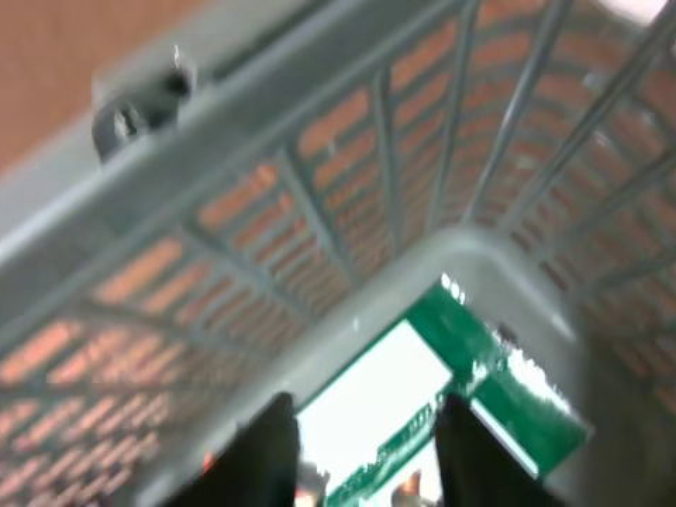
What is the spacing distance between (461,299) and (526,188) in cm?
10.1

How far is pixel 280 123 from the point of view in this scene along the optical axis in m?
0.124

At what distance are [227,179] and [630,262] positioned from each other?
0.686 ft

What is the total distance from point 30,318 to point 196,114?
69mm

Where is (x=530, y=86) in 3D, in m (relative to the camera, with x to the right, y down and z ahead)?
(0.080, -0.070, 0.185)

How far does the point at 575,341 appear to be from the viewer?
31.0 centimetres

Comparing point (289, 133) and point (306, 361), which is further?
point (306, 361)

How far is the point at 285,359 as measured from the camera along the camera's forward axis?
12.69 inches

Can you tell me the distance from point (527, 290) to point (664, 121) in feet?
0.585

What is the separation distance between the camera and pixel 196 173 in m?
0.118

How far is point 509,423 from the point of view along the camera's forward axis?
0.982 ft

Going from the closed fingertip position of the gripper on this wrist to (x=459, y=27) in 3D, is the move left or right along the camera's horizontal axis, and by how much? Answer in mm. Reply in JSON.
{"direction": "right", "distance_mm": 34}

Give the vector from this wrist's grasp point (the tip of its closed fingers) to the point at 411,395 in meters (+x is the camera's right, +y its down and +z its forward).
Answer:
(0.046, 0.062, 0.213)

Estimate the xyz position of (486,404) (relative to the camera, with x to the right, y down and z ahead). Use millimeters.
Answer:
(101, 102, 303)

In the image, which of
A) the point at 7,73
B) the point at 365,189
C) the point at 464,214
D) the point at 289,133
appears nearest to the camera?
the point at 289,133

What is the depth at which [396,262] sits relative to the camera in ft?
1.066

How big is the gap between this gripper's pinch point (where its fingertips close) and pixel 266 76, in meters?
0.079

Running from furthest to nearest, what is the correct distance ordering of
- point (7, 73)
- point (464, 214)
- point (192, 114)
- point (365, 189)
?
point (464, 214)
point (7, 73)
point (365, 189)
point (192, 114)

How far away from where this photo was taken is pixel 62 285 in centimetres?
11.9

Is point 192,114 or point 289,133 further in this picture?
point 289,133

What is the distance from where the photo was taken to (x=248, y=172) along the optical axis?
0.132 metres

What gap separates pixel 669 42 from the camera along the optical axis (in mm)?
141

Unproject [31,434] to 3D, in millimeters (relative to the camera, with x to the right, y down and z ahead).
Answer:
(-112, 66, 172)

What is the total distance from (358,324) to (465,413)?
0.826ft

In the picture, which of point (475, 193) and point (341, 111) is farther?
point (475, 193)

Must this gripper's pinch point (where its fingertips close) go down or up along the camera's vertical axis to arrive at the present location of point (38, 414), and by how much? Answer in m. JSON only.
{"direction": "down", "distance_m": 0.022}

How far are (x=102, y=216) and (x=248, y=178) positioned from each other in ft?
0.132
